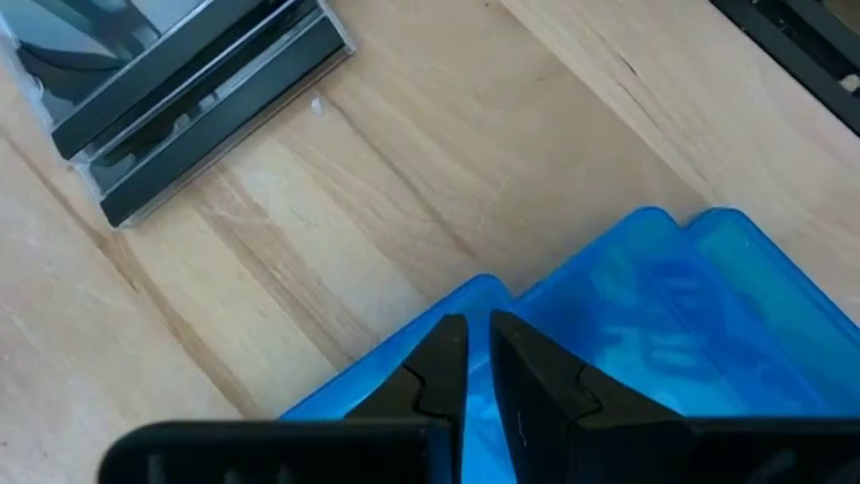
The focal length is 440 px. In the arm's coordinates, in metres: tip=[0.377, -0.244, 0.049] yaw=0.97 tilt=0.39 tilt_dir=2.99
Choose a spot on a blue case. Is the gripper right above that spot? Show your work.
Blue case: pixel (813, 330)
Spot straight below the gripper: (481, 308)
Error right in the image: about 0.097 m
Error up in the image: about -0.005 m
Image right, in the arm's axes = (cos(yaw), sin(yaw)) = (cos(0.97), sin(0.97)) = (0.565, 0.825)
Image up, in the arm's axes = (-sin(yaw), cos(yaw)) = (-0.825, 0.565)
Move = error right * image right + error up * image up = 0.097 * (0.565, 0.825) + (-0.005) * (-0.825, 0.565) = (0.059, 0.077) m
Goal = tip + move = (0.377, -0.244) + (0.059, 0.077) = (0.436, -0.167) m
Length of the move = sqrt(0.059^2 + 0.077^2) = 0.097 m
Lined up (within 0.02 m)? 0.097 >= 0.02, so no
